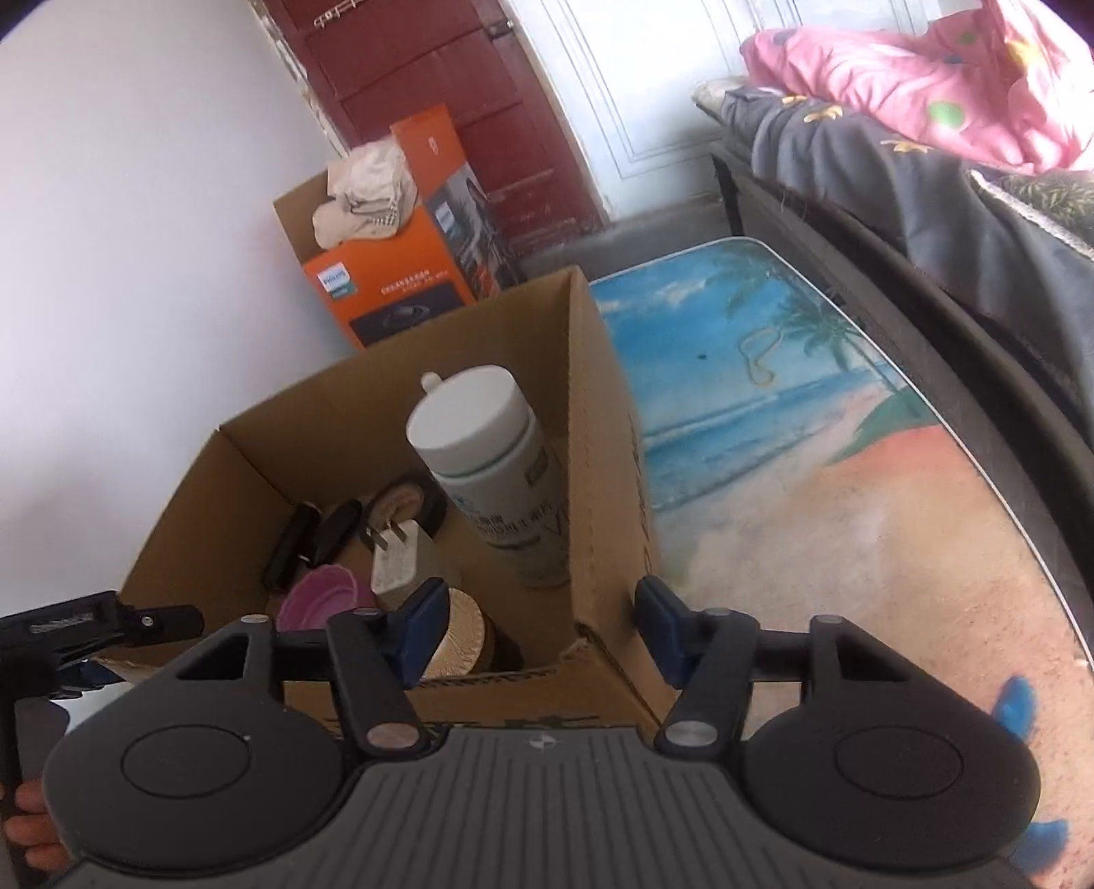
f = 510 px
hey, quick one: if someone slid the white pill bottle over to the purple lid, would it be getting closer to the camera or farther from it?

Farther

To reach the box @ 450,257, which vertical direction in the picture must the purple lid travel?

Up

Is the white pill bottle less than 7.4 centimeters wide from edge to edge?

Yep

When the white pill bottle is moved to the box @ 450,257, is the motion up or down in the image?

Up

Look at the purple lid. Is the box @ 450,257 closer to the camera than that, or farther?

Farther

